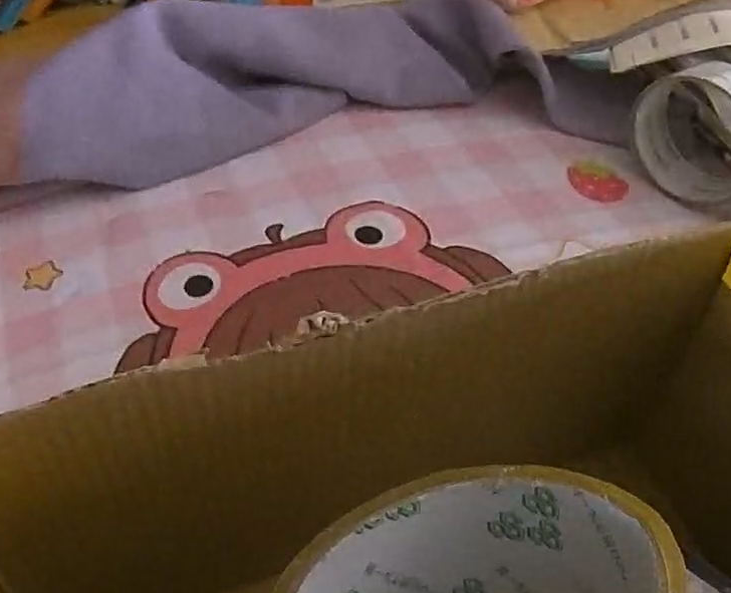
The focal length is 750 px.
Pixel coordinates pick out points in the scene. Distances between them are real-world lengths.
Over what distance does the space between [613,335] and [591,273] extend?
0.033 m

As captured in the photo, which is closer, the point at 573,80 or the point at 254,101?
the point at 254,101

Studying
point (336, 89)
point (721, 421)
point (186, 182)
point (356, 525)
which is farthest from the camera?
point (336, 89)

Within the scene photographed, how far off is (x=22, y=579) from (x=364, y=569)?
0.097 m

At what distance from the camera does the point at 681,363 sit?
245 millimetres

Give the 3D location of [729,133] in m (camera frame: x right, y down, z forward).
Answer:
(0.204, -0.103, 0.394)

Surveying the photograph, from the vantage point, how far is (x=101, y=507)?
17.3cm

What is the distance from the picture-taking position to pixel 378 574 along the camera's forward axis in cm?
15.6

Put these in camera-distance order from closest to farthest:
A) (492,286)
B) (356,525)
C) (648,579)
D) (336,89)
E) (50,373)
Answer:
(648,579) < (356,525) < (492,286) < (50,373) < (336,89)

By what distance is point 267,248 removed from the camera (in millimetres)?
363

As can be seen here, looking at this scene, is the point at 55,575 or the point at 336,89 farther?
the point at 336,89

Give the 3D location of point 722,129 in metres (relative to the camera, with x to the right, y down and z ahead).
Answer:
(0.202, -0.106, 0.398)

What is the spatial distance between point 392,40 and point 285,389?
0.343 m

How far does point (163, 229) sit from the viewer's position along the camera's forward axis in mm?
369

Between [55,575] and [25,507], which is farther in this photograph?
[55,575]

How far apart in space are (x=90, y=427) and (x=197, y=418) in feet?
0.083

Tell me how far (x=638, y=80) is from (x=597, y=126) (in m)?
0.046

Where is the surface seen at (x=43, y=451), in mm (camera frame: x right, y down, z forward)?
(-71, 30, 151)

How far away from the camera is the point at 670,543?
0.128 m

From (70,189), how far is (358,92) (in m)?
0.178

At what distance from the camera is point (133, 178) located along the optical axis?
385mm

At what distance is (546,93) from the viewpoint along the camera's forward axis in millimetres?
456

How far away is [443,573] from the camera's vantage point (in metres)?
0.162
